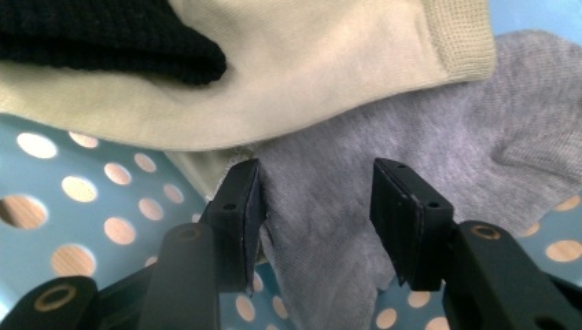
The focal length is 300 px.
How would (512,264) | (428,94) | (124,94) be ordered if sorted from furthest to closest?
(428,94) > (124,94) > (512,264)

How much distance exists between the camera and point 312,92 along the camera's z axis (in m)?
0.10

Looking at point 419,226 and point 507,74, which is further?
point 507,74

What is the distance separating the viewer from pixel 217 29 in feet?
0.34

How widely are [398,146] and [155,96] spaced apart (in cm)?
9.5

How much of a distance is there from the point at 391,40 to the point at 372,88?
1.7 cm

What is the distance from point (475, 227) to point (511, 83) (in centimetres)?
7.1

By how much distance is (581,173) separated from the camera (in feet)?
0.34

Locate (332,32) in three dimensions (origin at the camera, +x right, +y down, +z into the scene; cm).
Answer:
(1.5, -4.8, 10.7)

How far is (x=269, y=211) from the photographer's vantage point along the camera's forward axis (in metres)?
0.12

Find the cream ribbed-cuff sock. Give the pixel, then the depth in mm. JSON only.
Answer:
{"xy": [275, 76], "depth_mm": 107}

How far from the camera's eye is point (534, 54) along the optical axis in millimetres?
123

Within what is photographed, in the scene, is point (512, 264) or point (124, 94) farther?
point (124, 94)

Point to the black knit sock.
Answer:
(103, 32)

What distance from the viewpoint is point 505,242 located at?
2.52 inches

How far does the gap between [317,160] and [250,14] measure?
5.8cm

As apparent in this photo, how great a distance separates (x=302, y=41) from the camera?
0.341 feet

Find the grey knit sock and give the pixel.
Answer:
(412, 158)

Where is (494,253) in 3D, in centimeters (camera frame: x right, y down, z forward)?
(4.2, 1.8, 6.1)

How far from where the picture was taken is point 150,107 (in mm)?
95
